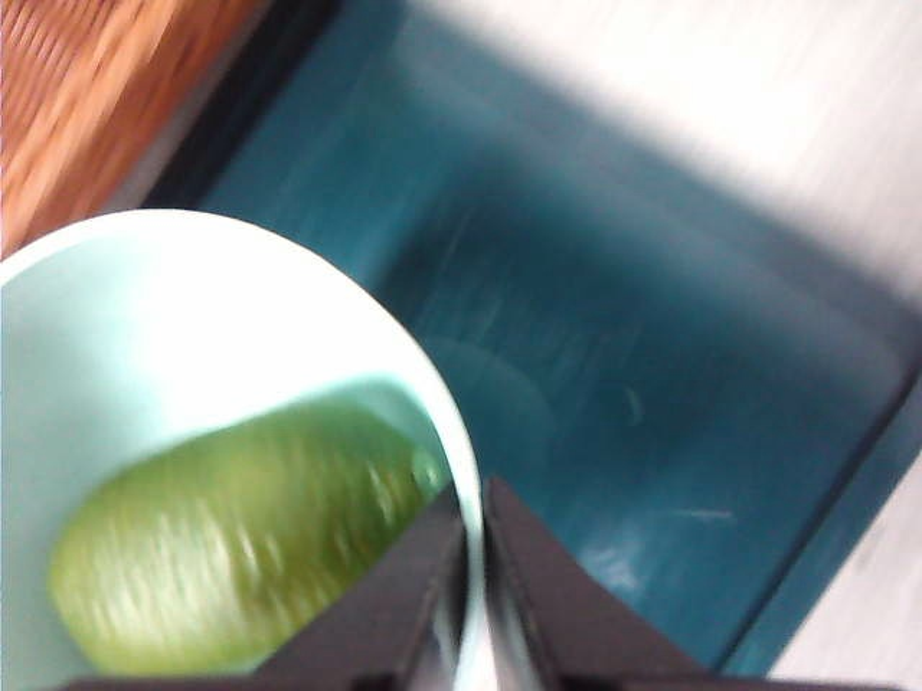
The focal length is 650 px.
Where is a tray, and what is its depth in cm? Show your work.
Pixel: (649, 405)
Edge pixels: (225, 81), (867, 524)
Apparent span = √((867 − 225)² + (524 − 81)²) = 780 px
Physical span ≈ 27.1 cm
Depth = focal length × physical span / apparent span = 650 × 27.1 / 780 = 22.6 cm
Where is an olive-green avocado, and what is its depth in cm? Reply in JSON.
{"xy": [247, 540], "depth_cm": 11.5}
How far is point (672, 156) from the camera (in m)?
0.221
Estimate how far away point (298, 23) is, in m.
0.245
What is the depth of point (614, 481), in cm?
21.4
